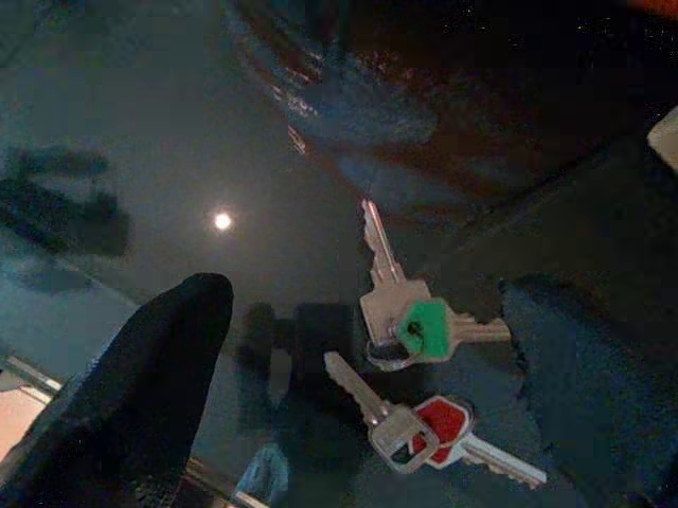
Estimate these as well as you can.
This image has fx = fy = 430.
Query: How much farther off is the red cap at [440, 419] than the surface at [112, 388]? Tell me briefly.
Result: Around 7.1 cm, I think.
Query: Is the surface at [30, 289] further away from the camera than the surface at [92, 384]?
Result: Yes
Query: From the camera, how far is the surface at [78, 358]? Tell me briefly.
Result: Around 14.0 cm.
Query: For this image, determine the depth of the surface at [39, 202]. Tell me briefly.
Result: Maybe 15.0 cm.
